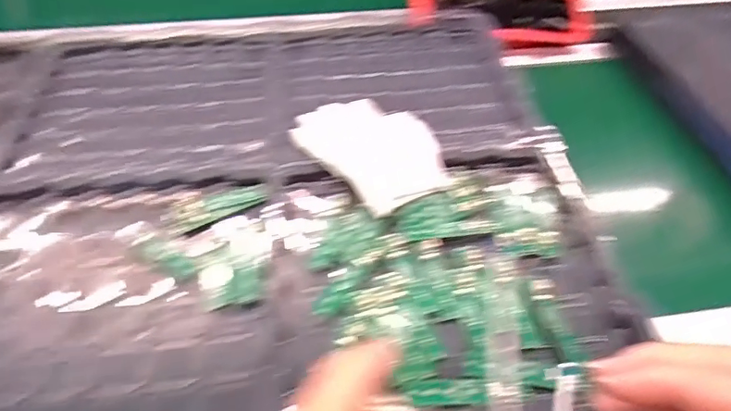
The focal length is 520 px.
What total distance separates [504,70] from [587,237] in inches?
9.19

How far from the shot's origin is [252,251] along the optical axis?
44.6 centimetres

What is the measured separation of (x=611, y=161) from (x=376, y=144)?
0.348 meters

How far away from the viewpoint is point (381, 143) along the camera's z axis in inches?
20.42

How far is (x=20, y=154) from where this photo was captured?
52.4 cm

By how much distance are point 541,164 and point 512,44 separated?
1.078 feet

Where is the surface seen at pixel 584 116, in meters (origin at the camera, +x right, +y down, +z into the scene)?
(0.297, -0.121, 0.709)

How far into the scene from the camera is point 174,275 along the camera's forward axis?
1.435ft

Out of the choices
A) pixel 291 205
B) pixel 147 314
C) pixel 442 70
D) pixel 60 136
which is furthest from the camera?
pixel 442 70

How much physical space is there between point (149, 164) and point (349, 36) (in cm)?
32.1

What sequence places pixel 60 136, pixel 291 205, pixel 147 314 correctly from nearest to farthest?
pixel 147 314 → pixel 291 205 → pixel 60 136

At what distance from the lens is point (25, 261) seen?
44.4cm

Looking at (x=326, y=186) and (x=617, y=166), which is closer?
(x=326, y=186)

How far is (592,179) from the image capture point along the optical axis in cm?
70.1

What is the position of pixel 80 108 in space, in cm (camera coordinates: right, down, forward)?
(-31.7, -10.7, 58.1)

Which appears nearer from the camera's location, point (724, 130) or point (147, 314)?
point (147, 314)

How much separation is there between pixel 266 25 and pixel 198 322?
0.424m

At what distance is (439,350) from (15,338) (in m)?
0.321

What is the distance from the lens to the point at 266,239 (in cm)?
45.3

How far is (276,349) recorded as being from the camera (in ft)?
1.279

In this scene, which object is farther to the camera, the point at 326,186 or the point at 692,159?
the point at 692,159

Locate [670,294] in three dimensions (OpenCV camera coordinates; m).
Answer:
(0.354, 0.104, 0.607)

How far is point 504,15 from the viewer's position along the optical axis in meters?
0.750
